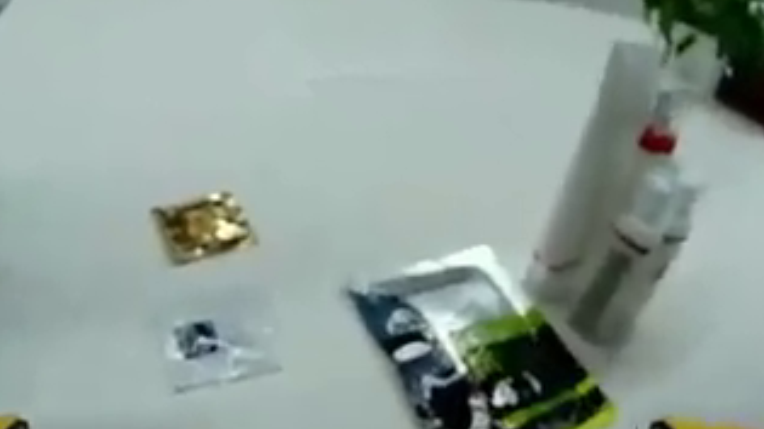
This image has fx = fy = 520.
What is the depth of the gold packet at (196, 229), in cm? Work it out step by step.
Actual size: about 6.2 cm
Endpoints: (160, 239), (242, 217)
Apparent size = sqrt((242 - 160)^2 + (239 - 217)^2) = 85 px
Depth = focal length * actual size / apparent size = 520 * 6.2 / 85 = 37.9 cm
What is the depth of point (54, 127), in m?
0.449
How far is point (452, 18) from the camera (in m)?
0.972
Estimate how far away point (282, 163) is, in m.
0.442
